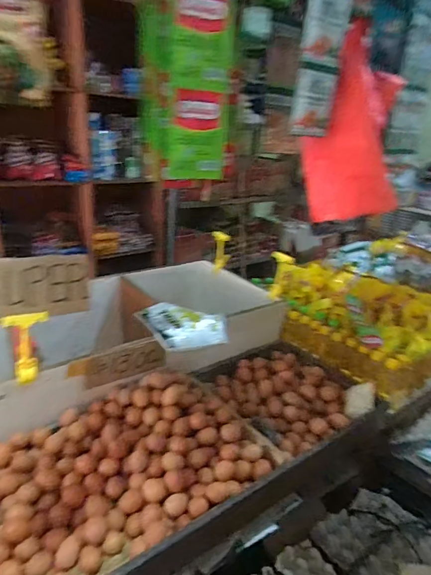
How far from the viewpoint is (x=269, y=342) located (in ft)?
4.342

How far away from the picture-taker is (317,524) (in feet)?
3.581

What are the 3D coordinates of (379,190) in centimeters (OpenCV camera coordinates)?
(24.3, -14.3, 57.9)

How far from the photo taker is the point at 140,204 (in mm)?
2083

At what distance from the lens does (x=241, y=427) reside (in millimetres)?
963

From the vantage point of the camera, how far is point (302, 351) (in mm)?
1323

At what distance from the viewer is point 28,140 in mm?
1734

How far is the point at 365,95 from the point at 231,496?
2.504 ft

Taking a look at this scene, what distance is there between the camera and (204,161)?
0.457 meters

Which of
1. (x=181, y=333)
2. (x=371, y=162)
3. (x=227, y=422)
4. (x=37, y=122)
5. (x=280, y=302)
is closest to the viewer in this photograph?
(x=371, y=162)

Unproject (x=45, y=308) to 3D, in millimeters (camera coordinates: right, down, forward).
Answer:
(-364, 44, 839)

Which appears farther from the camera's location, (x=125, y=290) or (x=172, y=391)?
(x=125, y=290)

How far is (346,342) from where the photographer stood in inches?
47.36

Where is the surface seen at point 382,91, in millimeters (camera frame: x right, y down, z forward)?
(257, -302, 603)

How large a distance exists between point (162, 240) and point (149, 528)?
5.442ft

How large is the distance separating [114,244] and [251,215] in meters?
1.172

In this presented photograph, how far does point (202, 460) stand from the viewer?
85.2cm

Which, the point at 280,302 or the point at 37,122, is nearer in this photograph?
the point at 280,302

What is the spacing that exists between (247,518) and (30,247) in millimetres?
1598

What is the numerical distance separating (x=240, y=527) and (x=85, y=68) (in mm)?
1780

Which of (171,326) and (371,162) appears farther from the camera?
(171,326)

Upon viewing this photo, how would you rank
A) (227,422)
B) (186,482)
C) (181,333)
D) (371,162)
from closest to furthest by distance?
1. (371,162)
2. (186,482)
3. (227,422)
4. (181,333)

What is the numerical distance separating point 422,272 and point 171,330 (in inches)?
45.59
